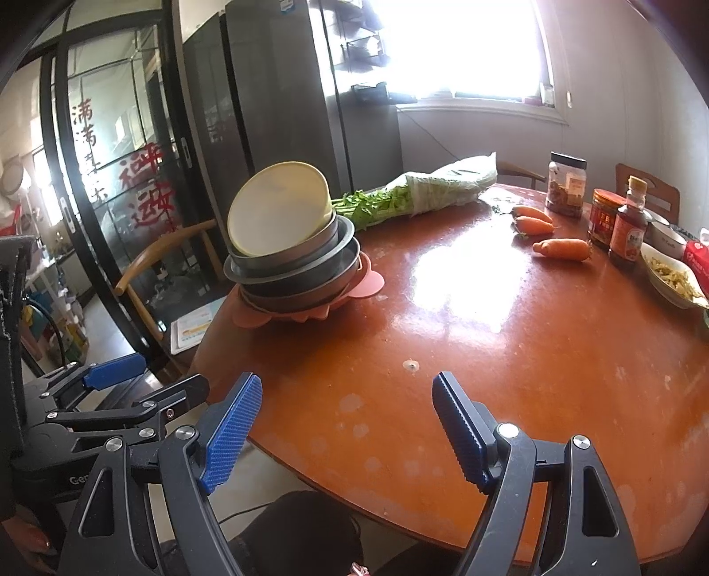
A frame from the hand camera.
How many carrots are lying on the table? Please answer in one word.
Three

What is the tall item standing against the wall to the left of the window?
It is a large dark grey refrigerator.

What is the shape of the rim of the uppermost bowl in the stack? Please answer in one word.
Round

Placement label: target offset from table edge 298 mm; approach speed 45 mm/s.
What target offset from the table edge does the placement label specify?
298 mm

The spot at (475, 204) and the plastic bag near (425, 190): which one is nearer to the camera?
The plastic bag near (425, 190), I think.

